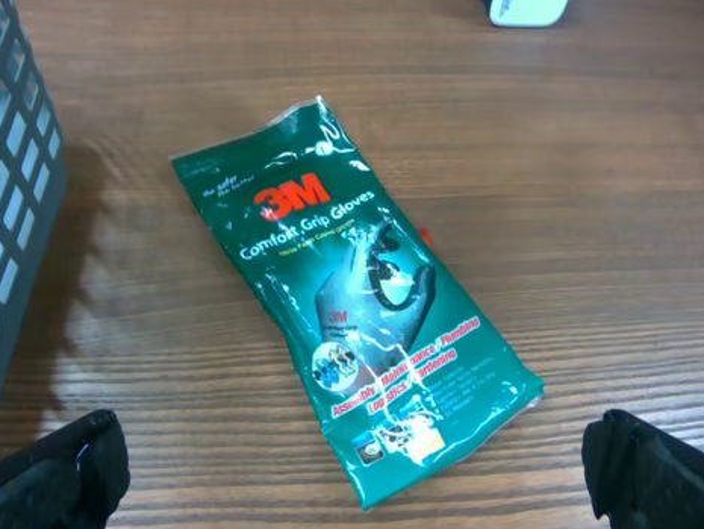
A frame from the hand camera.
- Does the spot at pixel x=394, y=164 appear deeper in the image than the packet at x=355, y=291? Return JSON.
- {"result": true}
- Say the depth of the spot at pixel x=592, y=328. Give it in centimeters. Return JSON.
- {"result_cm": 37.0}
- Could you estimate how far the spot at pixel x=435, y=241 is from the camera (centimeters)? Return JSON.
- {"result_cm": 39.3}
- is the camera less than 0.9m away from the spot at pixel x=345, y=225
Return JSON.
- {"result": true}
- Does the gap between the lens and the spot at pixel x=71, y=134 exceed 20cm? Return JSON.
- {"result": true}
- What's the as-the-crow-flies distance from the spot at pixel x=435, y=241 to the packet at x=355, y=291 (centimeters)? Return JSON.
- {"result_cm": 9.1}
